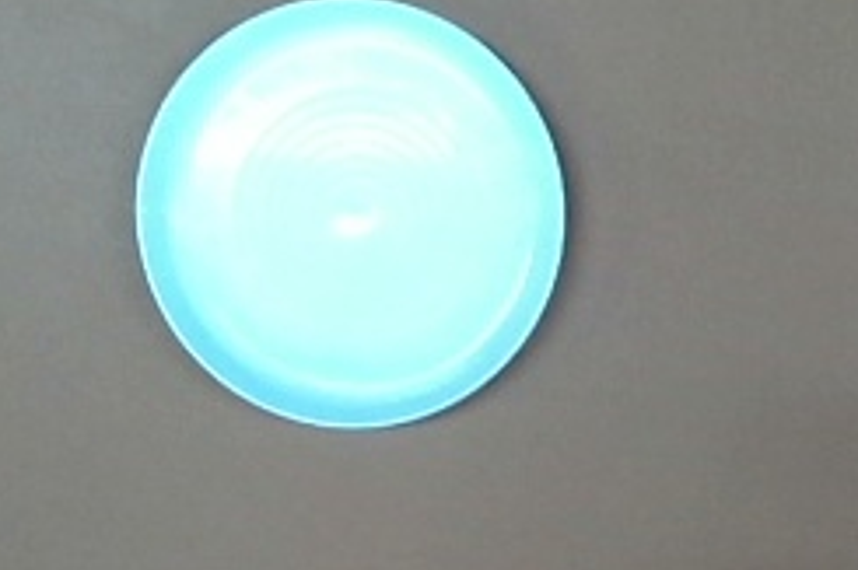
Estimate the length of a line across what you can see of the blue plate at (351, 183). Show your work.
True span ≈ 18.2 cm
Edges: (138, 213), (562, 213)
Apparent span = 562 - 138 = 424 px
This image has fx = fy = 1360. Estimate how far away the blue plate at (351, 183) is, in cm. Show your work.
Depth = focal length · true span / apparent span = 1360 · 18.2 / 424 = 58.4 cm
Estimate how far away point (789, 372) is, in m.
0.611
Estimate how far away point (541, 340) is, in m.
0.608
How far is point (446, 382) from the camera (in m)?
0.599
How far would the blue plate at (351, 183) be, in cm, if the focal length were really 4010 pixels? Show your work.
Depth = focal length · true span / apparent span = 4010 · 18.2 / 424 = 172.1 cm
